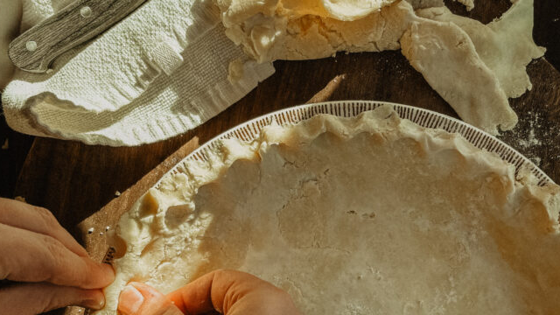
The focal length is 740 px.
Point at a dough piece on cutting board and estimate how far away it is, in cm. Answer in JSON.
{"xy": [458, 73], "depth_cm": 41.3}
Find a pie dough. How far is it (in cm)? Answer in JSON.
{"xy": [383, 298], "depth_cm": 38.9}
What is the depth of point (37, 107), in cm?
37.8
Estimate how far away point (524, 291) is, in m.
0.386
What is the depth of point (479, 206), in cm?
37.9
